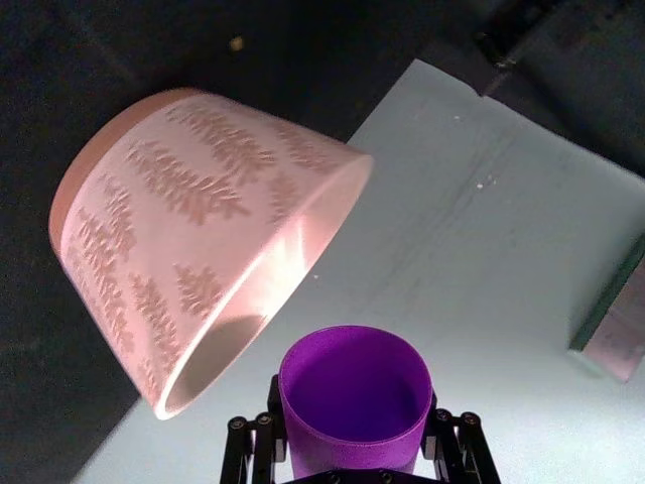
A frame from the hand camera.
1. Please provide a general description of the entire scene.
The photo shows a pink container decorated with a raised leaf pattern, tilted on its side near the edge of a light grey surface. A purple cup is held between the black fingers of a gripper at the bottom of the view. Dark areas border the grey surface, and part of another object is visible at the right edge.
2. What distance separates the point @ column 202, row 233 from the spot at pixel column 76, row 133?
approximately 0.059 meters
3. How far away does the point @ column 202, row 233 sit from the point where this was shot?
approximately 0.115 meters
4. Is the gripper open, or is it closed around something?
The gripper appears to be closed around a purple cup.
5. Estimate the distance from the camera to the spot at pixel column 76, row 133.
approximately 0.130 meters
